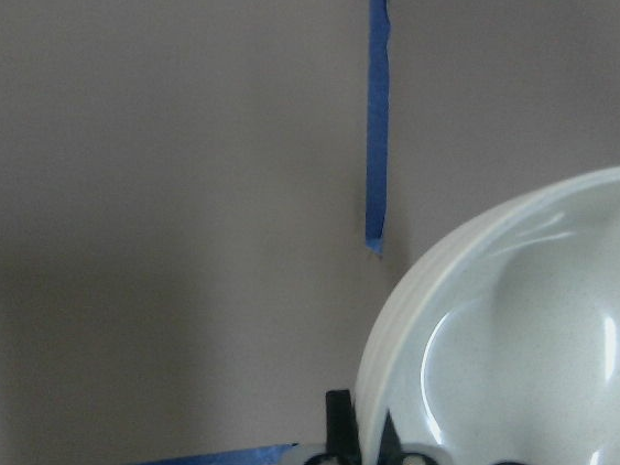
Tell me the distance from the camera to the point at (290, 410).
Approximately 228 mm.
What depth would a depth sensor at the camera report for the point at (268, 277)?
216 mm from the camera.
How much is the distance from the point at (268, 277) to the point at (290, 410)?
Best guess: 63 mm.
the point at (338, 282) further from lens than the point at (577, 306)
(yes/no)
yes
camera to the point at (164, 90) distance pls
Its depth is about 196 mm.
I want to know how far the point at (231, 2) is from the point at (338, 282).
About 120 mm.
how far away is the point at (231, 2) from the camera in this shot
The point at (231, 2) sits about 195 mm away.
